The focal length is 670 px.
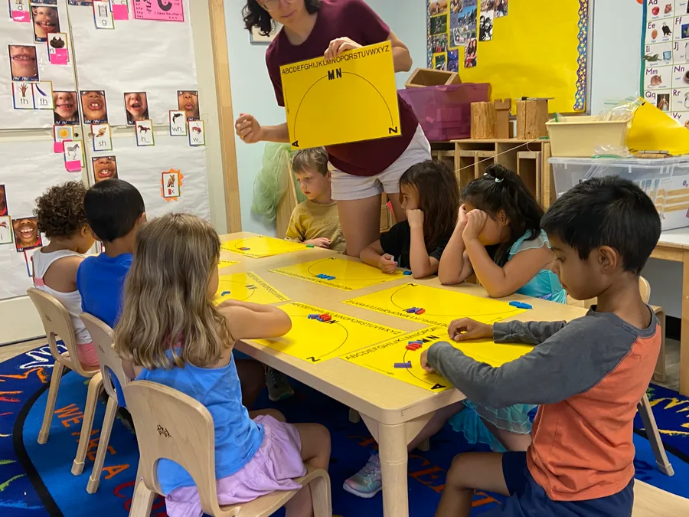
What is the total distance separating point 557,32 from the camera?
3.60 metres

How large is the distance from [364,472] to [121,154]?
2.70 m

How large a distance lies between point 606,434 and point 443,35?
3.69 metres

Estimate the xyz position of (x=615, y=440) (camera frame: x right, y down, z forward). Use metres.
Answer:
(0.47, 0.31, 1.15)

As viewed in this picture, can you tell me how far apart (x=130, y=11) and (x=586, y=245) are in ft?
11.5

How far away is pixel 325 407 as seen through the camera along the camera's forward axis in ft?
8.56

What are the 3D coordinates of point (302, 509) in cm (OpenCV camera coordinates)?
(-10, 60, 159)

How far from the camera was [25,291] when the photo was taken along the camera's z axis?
381 cm

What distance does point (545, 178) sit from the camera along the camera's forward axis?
3337mm

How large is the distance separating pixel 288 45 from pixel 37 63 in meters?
1.97

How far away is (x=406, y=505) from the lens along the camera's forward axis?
126 cm

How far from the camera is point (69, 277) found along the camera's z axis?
2.34m

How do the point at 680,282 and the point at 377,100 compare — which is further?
the point at 680,282

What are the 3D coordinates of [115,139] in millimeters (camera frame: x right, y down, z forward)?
(-1338, -695, 3949)

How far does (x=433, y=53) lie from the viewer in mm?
4489

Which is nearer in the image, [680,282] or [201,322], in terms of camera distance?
[201,322]

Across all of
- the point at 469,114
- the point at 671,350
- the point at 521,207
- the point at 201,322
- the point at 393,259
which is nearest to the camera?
the point at 201,322

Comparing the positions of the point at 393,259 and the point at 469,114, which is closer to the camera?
the point at 393,259

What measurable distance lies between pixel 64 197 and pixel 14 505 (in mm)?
1017

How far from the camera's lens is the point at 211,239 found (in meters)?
1.42

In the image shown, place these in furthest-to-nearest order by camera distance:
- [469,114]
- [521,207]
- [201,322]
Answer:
[469,114], [521,207], [201,322]

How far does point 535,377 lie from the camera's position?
1119mm

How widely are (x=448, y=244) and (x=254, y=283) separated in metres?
0.62
